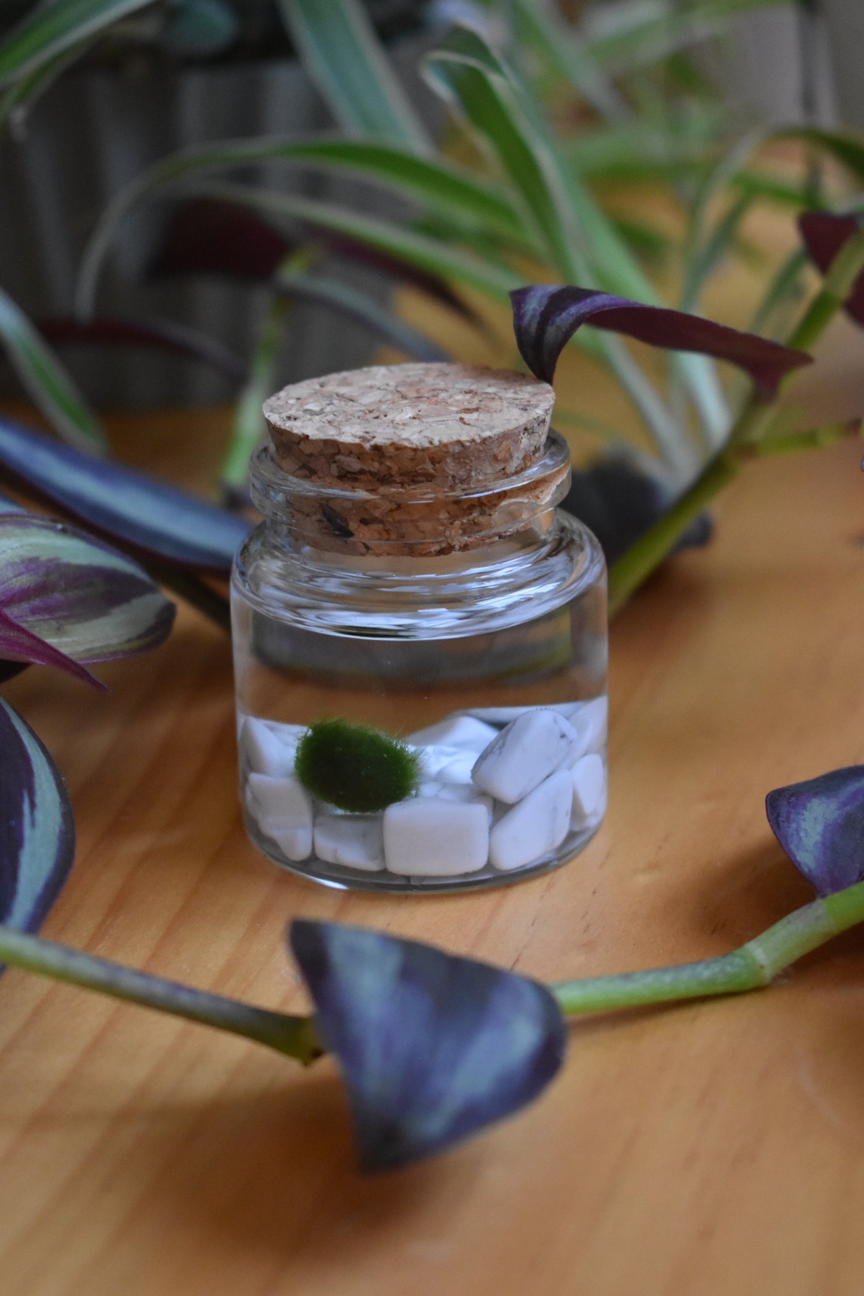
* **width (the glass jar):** 1.9 inches
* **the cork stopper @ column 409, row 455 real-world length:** 1.3 inches
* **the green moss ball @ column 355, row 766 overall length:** 0.6 inches
